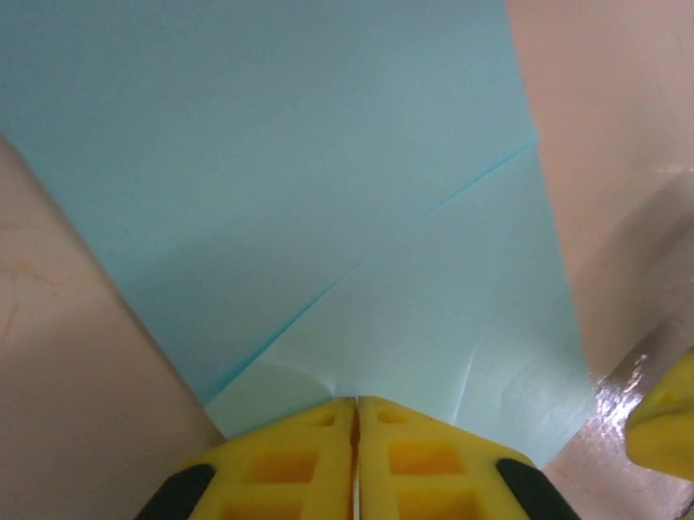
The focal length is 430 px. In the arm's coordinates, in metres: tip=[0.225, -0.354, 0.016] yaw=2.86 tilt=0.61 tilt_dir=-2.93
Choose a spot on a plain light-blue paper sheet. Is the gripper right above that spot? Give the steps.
Plain light-blue paper sheet: at (299, 181)
Where the gripper would land: (349, 413)
Gap right in the image ≈ -0.011 m
Gap up in the image ≈ 0.051 m
Image right, in the arm's axes = (cos(yaw), sin(yaw)) = (cos(2.86), sin(2.86)) = (-0.961, 0.278)
Image up, in the arm's axes = (-sin(yaw), cos(yaw)) = (-0.278, -0.961)
Move = gap right * image right + gap up * image up = -0.011 * (-0.961, 0.278) + 0.051 * (-0.278, -0.961) = (-0.004, -0.052) m
Goal = tip + move = (0.225, -0.354) + (-0.004, -0.052) = (0.221, -0.406) m
Length of the move = sqrt((-0.004)^2 + (-0.052)^2) = 0.052 m
Lined up (within 0.02 m)? 0.052 >= 0.02, so no
